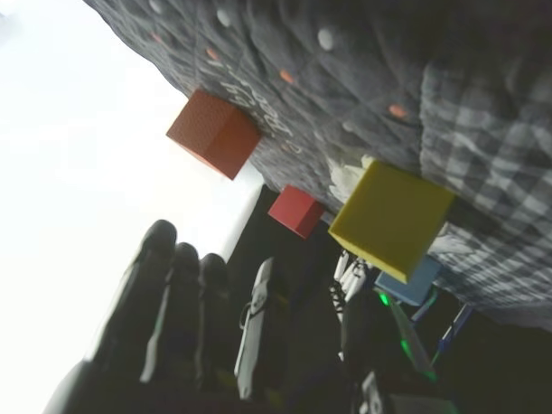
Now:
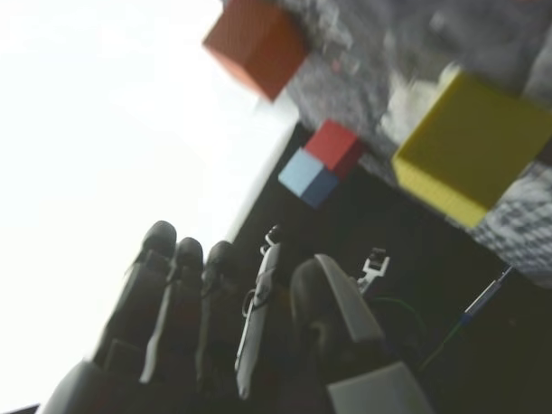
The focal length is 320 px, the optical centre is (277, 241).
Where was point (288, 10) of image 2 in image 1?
[239, 106]
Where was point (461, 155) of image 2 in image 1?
[384, 226]
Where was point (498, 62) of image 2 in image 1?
[396, 156]
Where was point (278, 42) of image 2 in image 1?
[233, 132]
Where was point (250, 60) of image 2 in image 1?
[209, 148]
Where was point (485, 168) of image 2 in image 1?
[404, 235]
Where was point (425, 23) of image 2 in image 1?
[339, 128]
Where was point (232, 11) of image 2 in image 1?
[192, 107]
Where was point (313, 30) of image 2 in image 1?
[261, 121]
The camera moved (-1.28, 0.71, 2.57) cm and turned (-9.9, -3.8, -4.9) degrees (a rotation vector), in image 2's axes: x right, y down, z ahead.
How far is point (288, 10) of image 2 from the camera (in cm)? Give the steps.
In image 1: (239, 106)
Lens distortion: too large to triangulate
Depth by eye ≈ 22.3 cm
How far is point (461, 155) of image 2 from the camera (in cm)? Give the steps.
In image 1: (384, 226)
Lens distortion: too large to triangulate
Depth by eye ≈ 14.1 cm
